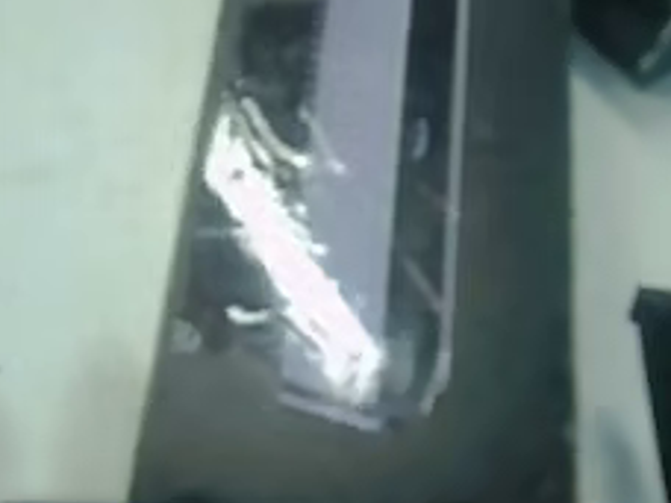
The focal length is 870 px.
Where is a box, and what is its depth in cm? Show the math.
Position in the image: (363, 351)
Endpoints: (191, 191), (570, 204)
Span in pixels = √((570 − 191)² + (204 − 191)²) = 379 px
True span ≈ 5.2 cm
Depth = focal length × true span ÷ span in pixels = 870 × 5.2 ÷ 379 = 11.9 cm
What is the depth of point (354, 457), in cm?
10.3
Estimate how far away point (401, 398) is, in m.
0.106
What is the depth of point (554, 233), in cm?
11.6
